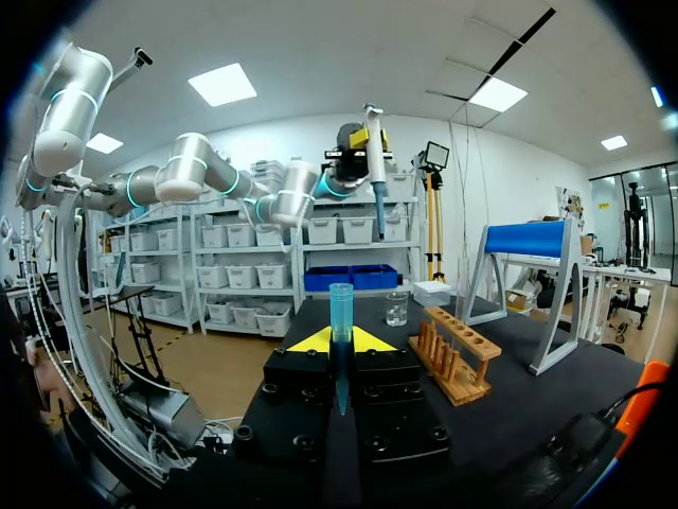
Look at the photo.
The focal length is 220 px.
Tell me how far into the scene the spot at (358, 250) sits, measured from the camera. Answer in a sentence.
Looking through the camera, the spot at (358, 250) is about 2.6 meters away.
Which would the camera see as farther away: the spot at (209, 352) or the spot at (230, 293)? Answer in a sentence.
Of the spot at (209, 352) and the spot at (230, 293), the one with the larger depth is the spot at (230, 293).
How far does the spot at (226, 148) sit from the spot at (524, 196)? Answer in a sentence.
Between the spot at (524, 196) and the spot at (226, 148), the distance is 4.5 meters.
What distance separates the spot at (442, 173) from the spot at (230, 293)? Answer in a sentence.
The distance from the spot at (442, 173) to the spot at (230, 293) is 2.9 meters.
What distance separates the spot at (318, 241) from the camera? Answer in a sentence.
The z-distance from the camera to the spot at (318, 241) is 2.0 meters.
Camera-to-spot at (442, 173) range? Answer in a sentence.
The spot at (442, 173) is at a depth of 2.6 meters.
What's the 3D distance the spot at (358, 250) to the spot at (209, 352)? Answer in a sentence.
The direct distance between the spot at (358, 250) and the spot at (209, 352) works out to 1.9 meters.
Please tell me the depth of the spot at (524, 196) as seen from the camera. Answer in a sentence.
The camera sees the spot at (524, 196) at a depth of 2.6 meters.
